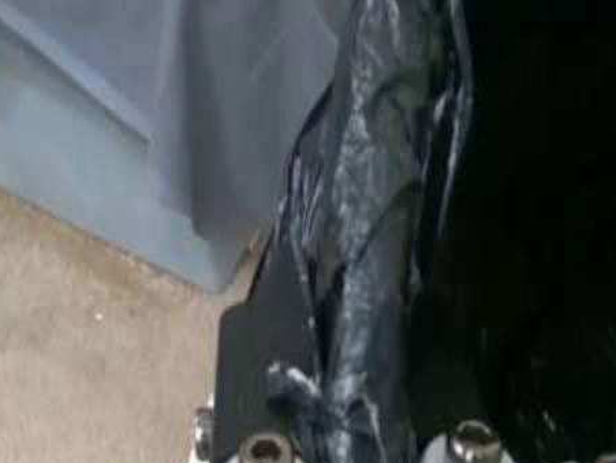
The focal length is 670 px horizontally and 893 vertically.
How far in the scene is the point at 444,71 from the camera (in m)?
0.137

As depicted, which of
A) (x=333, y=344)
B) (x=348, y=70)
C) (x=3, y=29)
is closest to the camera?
(x=333, y=344)

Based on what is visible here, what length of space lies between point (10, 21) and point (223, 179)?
16.6 cm

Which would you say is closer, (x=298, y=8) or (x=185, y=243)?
(x=298, y=8)

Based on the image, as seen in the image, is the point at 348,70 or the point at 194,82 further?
the point at 194,82

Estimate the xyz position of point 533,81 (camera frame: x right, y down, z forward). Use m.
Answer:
(0.061, -0.030, 0.192)

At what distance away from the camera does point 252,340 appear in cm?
11.7

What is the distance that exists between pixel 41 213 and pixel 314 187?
0.593m

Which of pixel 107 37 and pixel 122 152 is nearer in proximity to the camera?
pixel 107 37

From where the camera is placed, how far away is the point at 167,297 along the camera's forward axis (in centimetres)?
59.1

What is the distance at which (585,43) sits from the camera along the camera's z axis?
19.8 cm

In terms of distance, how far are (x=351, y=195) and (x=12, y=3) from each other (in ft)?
1.289

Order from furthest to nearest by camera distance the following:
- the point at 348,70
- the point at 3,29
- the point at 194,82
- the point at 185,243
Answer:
the point at 185,243 > the point at 3,29 > the point at 194,82 > the point at 348,70

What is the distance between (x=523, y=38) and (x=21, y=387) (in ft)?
1.623

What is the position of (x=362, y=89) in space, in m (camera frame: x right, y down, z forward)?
(0.010, -0.019, 0.128)

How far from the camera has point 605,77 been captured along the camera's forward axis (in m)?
0.206

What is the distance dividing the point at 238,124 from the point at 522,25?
0.265 metres

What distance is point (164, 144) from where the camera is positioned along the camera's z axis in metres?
0.405

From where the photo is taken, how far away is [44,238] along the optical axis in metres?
0.641

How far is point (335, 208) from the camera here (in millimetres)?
120

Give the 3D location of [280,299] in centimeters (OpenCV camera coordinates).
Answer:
(-0.5, 1.0, 12.3)

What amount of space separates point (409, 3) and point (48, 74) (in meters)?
0.432

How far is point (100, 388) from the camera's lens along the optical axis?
545 millimetres
